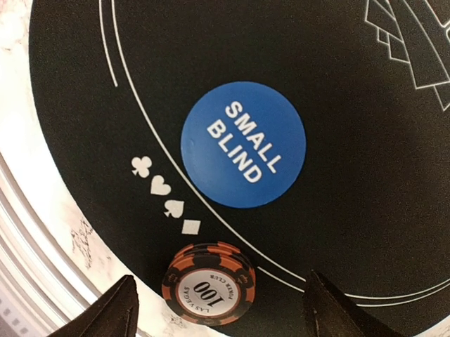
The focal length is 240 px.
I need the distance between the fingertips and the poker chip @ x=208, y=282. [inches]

approx. 0.3 inches

